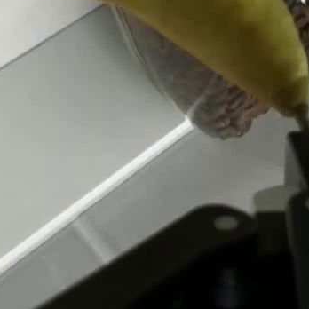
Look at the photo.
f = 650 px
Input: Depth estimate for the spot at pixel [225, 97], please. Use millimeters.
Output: 325
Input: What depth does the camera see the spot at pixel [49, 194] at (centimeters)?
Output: 39.1
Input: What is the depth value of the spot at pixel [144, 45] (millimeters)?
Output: 350
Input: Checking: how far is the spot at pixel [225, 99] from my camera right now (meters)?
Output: 0.328
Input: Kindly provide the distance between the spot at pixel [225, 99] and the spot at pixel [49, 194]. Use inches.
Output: 5.0
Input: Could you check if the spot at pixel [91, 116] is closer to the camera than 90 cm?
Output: yes
